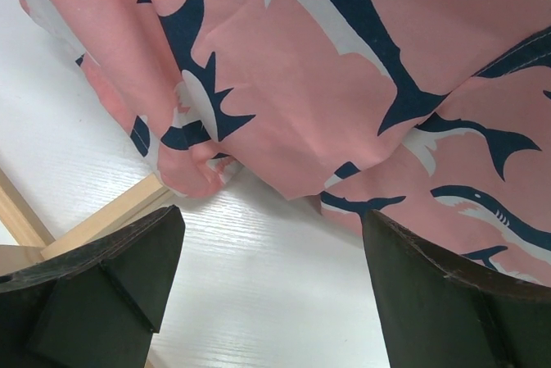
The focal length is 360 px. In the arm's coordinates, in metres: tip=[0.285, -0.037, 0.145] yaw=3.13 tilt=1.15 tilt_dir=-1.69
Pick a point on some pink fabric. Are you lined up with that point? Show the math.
Pink fabric: at (503, 132)
Going straight down, the gripper lands at: (237, 238)
Error right in the picture ≈ 0.101 m
Error up in the picture ≈ 0.037 m
Picture right, in the arm's axes = (cos(yaw), sin(yaw)) = (cos(3.13), sin(3.13)) = (-1.000, 0.012)
Picture up, in the arm's axes = (-sin(yaw), cos(yaw)) = (-0.012, -1.000)
Move = error right × picture right + error up × picture up = 0.101 × (-1.000, 0.012) + 0.037 × (-0.012, -1.000) = (-0.101, -0.036) m
Target = tip + move = (0.285, -0.037) + (-0.101, -0.036) = (0.184, -0.073) m
Distance to move = √((-0.101)² + (-0.036)²) = 0.107 m
Lined up (within 0.02 m)? 0.107 ≥ 0.02, so no
